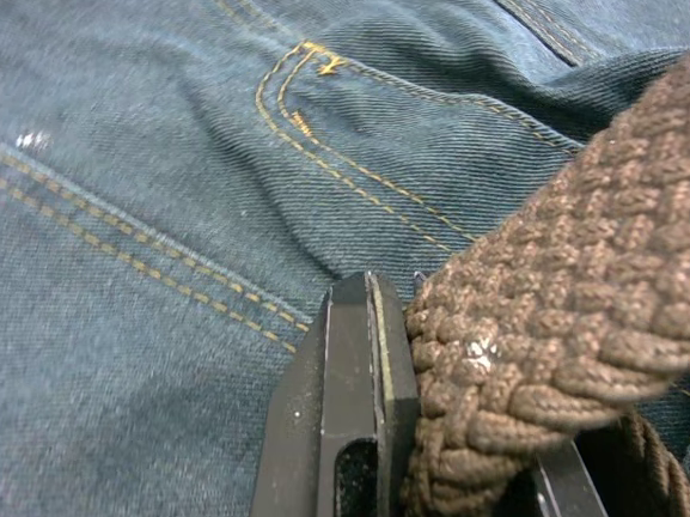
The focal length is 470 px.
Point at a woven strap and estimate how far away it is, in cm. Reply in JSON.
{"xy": [620, 285], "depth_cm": 4.9}
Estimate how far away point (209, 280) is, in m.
0.109
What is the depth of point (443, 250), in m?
0.112
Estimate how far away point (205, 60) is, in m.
0.144
